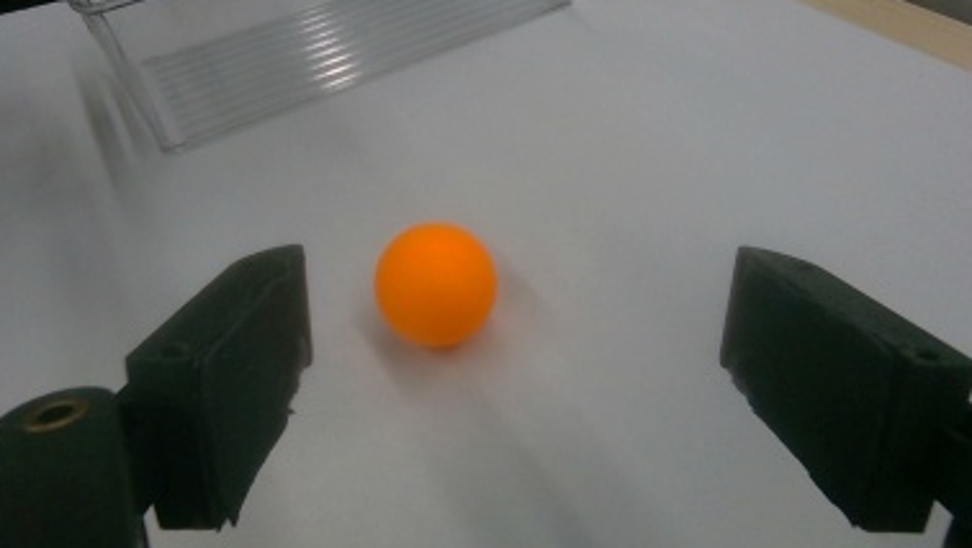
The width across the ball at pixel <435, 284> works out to 1.5 inches.
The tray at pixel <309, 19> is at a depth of 12.9 inches.
